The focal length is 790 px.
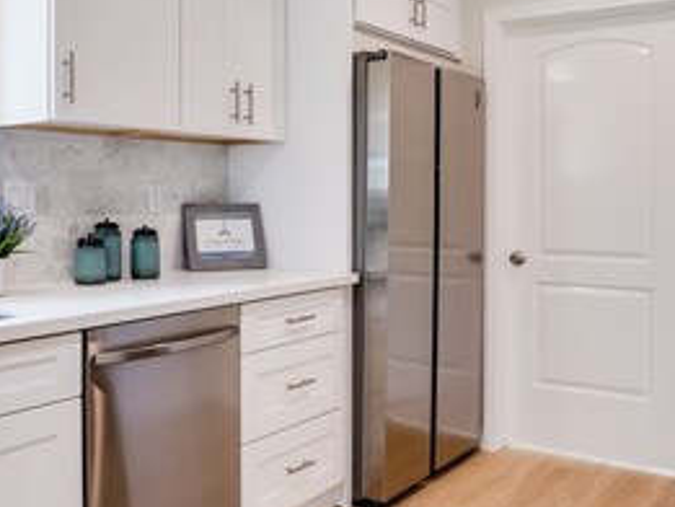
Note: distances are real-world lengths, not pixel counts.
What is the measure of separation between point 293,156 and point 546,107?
4.25 feet

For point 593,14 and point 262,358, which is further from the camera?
point 593,14

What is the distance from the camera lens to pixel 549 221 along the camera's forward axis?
145 inches

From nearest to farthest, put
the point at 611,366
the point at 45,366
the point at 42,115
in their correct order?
the point at 45,366 < the point at 42,115 < the point at 611,366

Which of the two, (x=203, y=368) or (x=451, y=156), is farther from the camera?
(x=451, y=156)

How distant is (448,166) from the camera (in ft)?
11.1

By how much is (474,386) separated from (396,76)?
1.51 m

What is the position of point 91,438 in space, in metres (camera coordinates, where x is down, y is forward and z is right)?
(0.47, 2.05, -0.64)

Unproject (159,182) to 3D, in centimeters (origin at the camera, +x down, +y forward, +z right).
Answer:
(-28, 303, -70)

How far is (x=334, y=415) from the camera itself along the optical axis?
3015 mm

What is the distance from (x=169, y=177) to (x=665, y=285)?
2.14 meters

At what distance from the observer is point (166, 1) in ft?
8.66

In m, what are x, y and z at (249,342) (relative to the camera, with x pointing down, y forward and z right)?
(0.28, 2.57, -0.29)

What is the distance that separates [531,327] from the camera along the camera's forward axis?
12.4ft

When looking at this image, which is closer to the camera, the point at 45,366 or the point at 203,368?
the point at 45,366

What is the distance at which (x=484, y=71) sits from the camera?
12.3ft

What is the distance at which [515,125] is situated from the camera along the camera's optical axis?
3737mm

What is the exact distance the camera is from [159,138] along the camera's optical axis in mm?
2973

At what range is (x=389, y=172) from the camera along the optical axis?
3027 mm

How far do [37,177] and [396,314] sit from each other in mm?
1432

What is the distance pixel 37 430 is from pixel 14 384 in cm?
14

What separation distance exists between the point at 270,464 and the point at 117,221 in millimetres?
1031

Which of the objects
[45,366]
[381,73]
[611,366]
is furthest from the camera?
[611,366]
